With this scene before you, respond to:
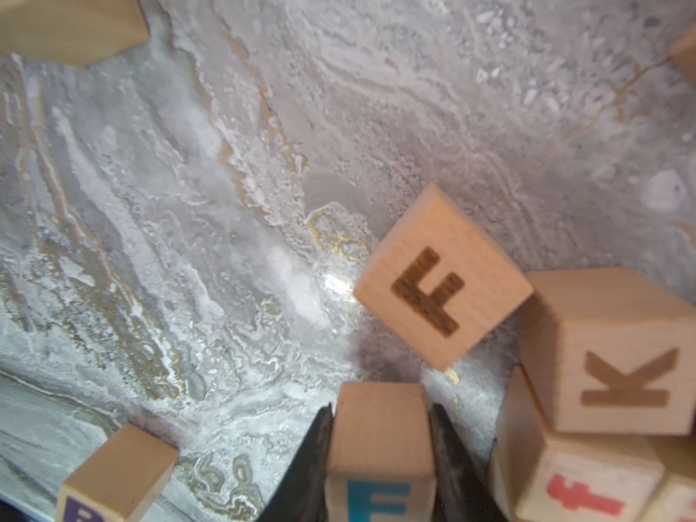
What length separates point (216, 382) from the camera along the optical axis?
0.134 meters

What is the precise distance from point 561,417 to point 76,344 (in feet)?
0.627

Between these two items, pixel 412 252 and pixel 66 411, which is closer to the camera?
pixel 412 252

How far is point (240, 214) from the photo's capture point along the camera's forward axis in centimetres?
10.5

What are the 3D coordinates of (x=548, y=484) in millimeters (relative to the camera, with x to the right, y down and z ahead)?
(55, 57, 76)

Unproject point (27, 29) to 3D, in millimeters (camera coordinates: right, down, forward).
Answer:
(-77, -53, 78)

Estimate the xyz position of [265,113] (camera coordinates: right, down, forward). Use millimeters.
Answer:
(-25, -42, 92)

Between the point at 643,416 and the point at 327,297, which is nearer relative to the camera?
the point at 643,416

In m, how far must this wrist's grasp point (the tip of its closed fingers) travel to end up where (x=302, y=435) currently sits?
0.053

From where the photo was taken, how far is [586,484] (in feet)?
0.239

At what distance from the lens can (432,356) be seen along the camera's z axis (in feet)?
0.232

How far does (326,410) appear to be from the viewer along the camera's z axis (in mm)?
92

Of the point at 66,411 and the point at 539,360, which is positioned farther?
the point at 66,411

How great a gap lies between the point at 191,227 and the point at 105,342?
74 millimetres

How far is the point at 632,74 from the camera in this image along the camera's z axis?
6.6 cm

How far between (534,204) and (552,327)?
34 mm

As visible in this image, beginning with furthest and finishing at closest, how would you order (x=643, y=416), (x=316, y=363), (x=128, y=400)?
(x=128, y=400), (x=316, y=363), (x=643, y=416)

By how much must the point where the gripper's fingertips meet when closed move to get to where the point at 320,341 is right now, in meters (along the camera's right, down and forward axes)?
(-0.020, -0.020, 0.019)

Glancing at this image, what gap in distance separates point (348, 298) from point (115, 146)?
3.67 inches

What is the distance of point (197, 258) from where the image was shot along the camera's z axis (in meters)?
0.115

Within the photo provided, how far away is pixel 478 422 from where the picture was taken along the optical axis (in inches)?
4.26

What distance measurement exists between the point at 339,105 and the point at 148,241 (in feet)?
0.284

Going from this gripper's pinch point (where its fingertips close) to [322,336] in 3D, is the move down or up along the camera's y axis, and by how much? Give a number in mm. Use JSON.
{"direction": "up", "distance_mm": 23}

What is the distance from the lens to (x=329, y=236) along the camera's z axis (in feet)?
0.326

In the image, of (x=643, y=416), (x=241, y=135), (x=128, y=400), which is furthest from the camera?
(x=128, y=400)

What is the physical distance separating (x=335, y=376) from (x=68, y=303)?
0.119 meters

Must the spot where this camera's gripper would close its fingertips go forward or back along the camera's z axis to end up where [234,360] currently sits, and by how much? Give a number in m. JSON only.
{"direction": "forward", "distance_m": 0.032}
